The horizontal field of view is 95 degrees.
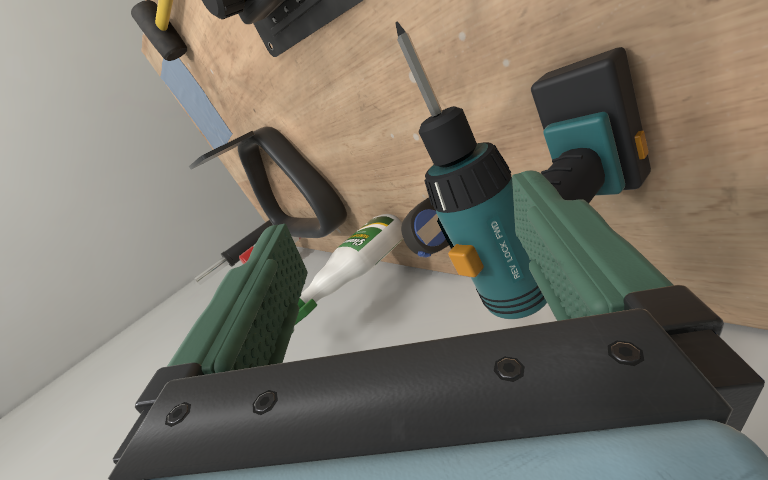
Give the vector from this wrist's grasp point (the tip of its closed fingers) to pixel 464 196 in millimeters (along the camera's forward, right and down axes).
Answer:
(34, 35, -18)

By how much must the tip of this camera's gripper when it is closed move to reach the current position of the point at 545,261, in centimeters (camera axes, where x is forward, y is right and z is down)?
(-3.6, 4.6, 1.2)

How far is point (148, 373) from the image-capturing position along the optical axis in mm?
891

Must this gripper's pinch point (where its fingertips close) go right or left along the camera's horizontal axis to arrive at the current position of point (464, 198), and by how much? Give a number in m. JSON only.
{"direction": "right", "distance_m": 0.035}

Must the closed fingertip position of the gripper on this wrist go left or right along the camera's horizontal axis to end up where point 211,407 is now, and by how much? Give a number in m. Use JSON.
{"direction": "left", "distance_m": 0.039}

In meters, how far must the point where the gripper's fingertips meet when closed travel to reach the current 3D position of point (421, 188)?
0.372

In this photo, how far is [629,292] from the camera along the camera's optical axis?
0.250 ft

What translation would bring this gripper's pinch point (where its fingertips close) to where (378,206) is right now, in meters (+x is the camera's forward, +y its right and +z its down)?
(0.480, -0.017, -0.055)

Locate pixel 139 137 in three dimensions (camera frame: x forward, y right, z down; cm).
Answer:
(135.1, -93.3, -39.1)

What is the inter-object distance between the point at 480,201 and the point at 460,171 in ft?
0.063

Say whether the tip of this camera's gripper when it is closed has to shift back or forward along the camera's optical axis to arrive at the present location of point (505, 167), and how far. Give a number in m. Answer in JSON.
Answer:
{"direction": "forward", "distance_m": 0.041}

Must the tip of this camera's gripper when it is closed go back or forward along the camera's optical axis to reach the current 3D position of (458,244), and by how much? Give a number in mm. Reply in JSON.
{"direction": "forward", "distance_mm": 57}

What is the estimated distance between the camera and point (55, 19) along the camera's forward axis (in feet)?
3.931

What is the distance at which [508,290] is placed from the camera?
0.213 m

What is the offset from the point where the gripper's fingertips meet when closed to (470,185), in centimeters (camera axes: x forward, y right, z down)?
(3.2, 3.8, -2.3)

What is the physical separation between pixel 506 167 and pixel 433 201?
1.71 inches

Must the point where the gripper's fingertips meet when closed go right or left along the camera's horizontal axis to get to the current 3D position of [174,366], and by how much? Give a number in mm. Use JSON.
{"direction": "left", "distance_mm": 61}

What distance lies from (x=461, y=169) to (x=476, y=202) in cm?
1.9

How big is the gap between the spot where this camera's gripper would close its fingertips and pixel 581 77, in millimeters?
204

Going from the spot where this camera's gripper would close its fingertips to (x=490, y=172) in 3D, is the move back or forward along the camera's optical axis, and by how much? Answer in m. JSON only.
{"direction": "forward", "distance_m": 0.031}
